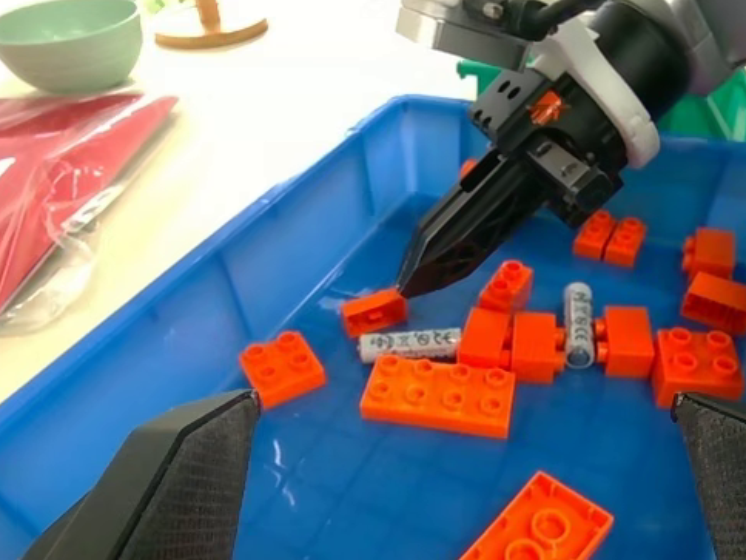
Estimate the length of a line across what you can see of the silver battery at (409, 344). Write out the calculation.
Actual size ≈ 4.3 cm
Edge pixels: (358, 348), (458, 342)
Apparent size = √((458 − 358)² + (348 − 342)²) = 100 px
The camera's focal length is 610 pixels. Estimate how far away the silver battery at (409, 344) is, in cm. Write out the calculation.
Depth = focal length × actual size ÷ apparent size = 610 × 4.3 ÷ 100 = 26.2 cm
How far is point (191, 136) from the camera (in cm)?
47.0
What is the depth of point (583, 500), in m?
0.20
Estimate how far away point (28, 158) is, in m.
0.40
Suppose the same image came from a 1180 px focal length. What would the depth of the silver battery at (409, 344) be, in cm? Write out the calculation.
Depth = focal length × actual size ÷ apparent size = 1180 × 4.3 ÷ 100 = 50.7 cm
